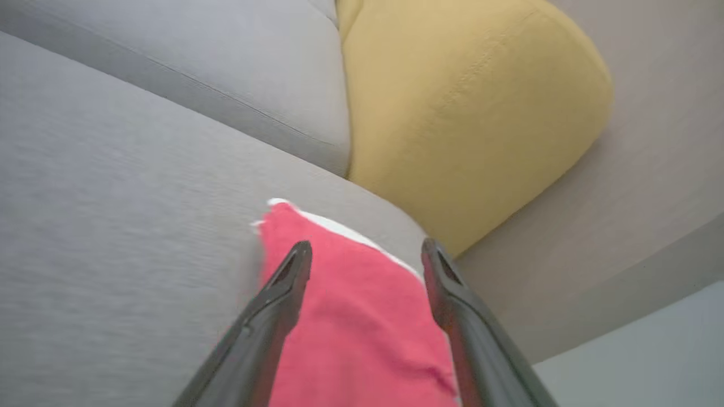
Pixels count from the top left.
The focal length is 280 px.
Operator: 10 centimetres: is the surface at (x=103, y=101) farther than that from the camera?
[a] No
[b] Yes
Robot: [b] Yes
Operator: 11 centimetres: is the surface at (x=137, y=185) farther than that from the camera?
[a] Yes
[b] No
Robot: [a] Yes
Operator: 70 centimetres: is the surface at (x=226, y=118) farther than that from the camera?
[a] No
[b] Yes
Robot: [a] No
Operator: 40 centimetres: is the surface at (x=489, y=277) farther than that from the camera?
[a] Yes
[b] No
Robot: [a] Yes
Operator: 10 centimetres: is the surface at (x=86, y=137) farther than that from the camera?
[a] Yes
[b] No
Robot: [a] Yes
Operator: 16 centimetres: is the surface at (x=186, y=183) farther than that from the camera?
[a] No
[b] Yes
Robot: [b] Yes
